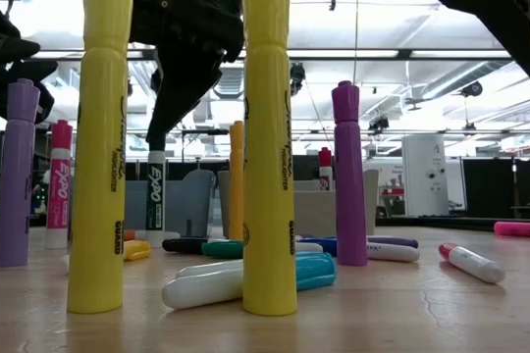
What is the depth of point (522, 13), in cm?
34.9
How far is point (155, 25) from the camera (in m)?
0.307
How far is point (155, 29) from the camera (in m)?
0.316
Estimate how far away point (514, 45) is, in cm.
37.5
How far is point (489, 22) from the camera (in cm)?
38.0
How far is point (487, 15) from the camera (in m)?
0.377
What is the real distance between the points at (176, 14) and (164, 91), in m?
0.072
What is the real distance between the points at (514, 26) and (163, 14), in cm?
39.2
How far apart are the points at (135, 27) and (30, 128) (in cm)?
20.9
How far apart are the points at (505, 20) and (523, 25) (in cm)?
1.9
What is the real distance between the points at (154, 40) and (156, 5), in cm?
5.4
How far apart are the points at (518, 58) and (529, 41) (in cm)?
2.3
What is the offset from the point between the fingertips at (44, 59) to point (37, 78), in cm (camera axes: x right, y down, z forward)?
-1.5, 1.7, 1.3
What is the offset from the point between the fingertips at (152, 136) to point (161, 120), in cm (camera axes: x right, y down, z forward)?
1.2, -1.3, -2.0
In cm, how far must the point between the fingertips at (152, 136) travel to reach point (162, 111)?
3.3
